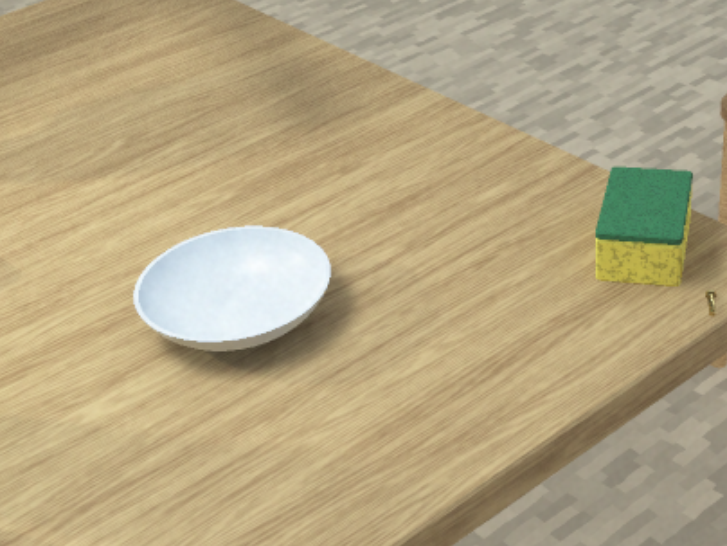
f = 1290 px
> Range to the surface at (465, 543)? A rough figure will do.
The depth is 176cm.
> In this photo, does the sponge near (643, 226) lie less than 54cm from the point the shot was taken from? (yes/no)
No.
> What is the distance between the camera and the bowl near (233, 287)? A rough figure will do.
88cm.
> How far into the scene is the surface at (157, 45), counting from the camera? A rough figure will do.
It's 124cm away.
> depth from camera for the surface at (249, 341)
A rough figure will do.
Somewhere near 80cm.
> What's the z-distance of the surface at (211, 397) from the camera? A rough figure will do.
Close to 80cm.
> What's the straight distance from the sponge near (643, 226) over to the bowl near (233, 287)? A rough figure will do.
It comes to 28cm.
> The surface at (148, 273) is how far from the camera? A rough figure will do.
Estimated at 86cm.
